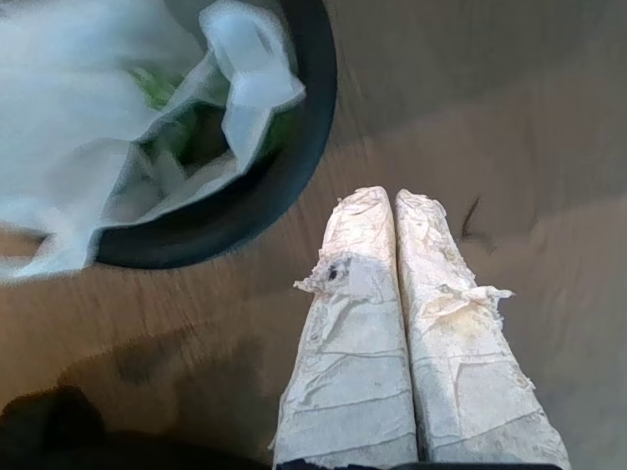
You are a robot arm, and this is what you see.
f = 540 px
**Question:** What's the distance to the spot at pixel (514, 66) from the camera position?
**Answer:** 63.5 centimetres from the camera.

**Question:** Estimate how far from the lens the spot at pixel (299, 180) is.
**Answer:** Looks like 32.8 centimetres.

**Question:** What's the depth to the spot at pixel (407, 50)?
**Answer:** Looks like 62.3 centimetres.

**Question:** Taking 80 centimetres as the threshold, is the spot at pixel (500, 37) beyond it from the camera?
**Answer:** No

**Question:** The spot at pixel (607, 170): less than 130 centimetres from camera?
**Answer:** Yes

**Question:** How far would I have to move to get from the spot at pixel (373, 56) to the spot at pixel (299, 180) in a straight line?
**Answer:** That's roughly 35.0 centimetres.

